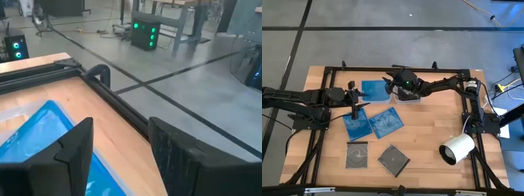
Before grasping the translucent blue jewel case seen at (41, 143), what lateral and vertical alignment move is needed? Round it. 8 centimeters left, 6 centimeters down
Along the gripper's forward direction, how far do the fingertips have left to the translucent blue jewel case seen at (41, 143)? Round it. 7 centimeters
